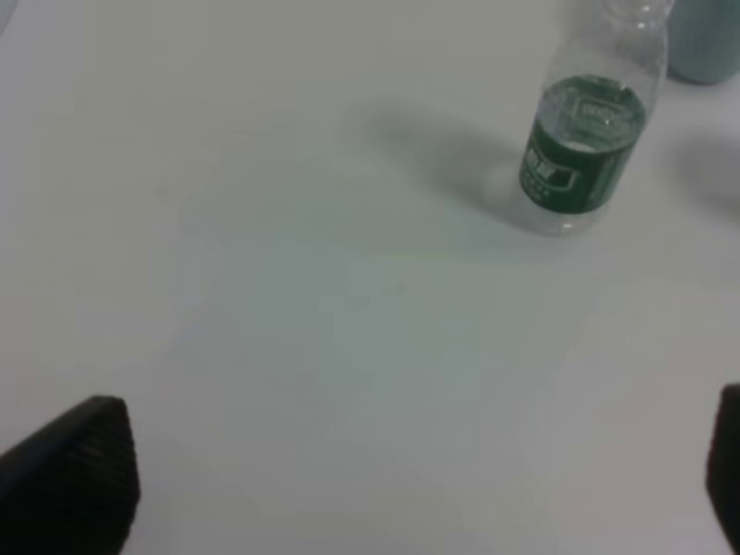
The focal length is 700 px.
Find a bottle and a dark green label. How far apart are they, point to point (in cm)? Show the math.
Bottle: at (605, 80), depth ~ 33.1 cm
Dark green label: at (590, 124), depth ~ 34.3 cm
Gap across the image ~ 1.8 cm
Depth gap = 34.3 - 33.1 = 1.2 cm
Total distance = sqrt(gap across the image**2 + depth gap**2) = sqrt(1.8**2 + 1.2**2) = 2.2 cm
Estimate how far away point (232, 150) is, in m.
0.46
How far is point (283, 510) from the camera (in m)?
0.32
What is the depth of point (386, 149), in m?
0.46
